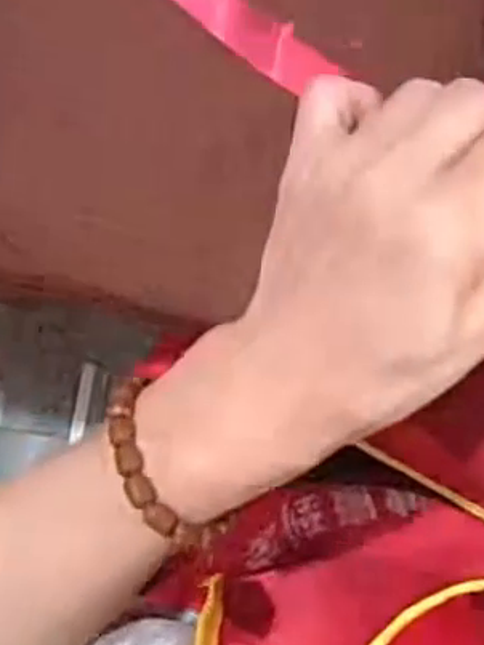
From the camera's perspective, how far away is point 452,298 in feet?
0.758

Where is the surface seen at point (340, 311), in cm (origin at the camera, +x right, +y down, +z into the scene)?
(2.7, -0.3, 24.0)

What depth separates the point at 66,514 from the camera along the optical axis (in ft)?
0.927

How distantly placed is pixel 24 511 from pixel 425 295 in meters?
0.138

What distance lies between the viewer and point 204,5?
0.363 metres

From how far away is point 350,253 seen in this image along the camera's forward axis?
23.6cm

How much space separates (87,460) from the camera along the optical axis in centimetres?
28.6

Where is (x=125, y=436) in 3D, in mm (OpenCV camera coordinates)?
(-34, 33, 276)

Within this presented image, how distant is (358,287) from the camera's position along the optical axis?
0.777 ft

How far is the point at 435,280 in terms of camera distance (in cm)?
22.9

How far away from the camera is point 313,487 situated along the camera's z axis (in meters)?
0.408

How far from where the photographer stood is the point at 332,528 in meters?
0.393

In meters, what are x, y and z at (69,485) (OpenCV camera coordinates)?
(-0.052, 0.048, 0.283)
